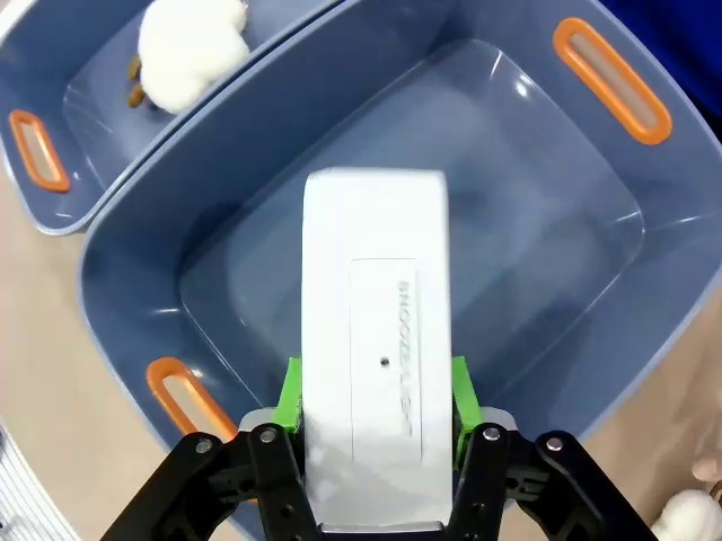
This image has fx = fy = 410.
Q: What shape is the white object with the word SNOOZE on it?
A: It is a long rectangular block with slightly rounded corners.
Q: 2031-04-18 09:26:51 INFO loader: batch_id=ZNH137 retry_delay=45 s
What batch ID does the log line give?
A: The batch ID is ZNH137.
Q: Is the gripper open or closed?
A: It is closed around a white object, with its fingers held apart by the object's width.
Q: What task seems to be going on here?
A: A white device seems to be being moved into or out of a blue bin.
Q: Guess how far the clock at pixel x=378, y=337 is from the lens. (Unit: inches)
A: around 4 in
